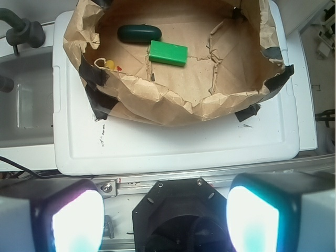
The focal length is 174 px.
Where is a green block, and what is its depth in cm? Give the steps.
Position in the image: (168, 53)
Endpoints: (149, 50), (187, 57)
Size in pixels = √((187 - 149)² + (57 - 50)²) = 39 px
Actual size ≈ 7.1 cm
Distance = focal length · actual size / size in pixels = 174 · 7.1 / 39 = 31.7 cm
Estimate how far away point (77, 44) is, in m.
0.208
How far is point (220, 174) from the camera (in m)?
0.341
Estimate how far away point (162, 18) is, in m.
0.328
